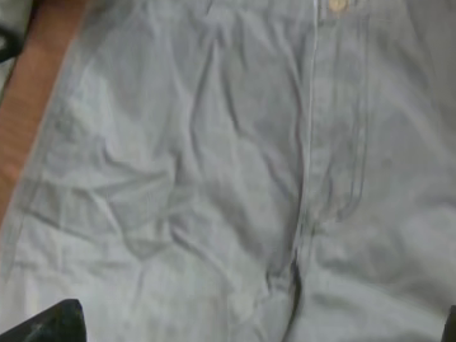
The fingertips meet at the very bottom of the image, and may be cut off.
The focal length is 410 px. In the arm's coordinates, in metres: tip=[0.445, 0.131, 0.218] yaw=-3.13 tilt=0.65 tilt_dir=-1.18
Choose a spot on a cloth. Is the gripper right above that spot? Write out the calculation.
Cloth: at (357, 153)
Spot straight below the gripper: (345, 282)
Offset right in the image: about 0.011 m
Offset up in the image: about 0.099 m
Image right, in the arm's axes = (cos(yaw), sin(yaw)) = (cos(-3.13), sin(-3.13)) = (-1.000, -0.012)
Image up, in the arm's axes = (-sin(yaw), cos(yaw)) = (0.012, -1.000)
Move = offset right * image right + offset up * image up = 0.011 * (-1.000, -0.012) + 0.099 * (0.012, -1.000) = (-0.010, -0.099) m
Target = tip + move = (0.445, 0.131) + (-0.010, -0.099) = (0.435, 0.032) m
Distance to move = sqrt((-0.010)^2 + (-0.099)^2) = 0.100 m
Lined up (within 0.02 m)? 0.100 >= 0.02, so no
